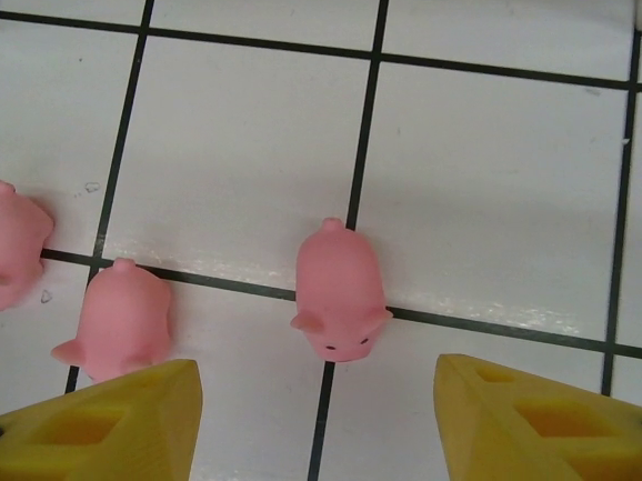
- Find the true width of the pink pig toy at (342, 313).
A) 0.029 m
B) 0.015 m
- A
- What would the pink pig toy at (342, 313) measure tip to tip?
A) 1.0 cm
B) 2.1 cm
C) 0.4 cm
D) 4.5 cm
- D
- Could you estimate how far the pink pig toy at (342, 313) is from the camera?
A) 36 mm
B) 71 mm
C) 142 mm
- C
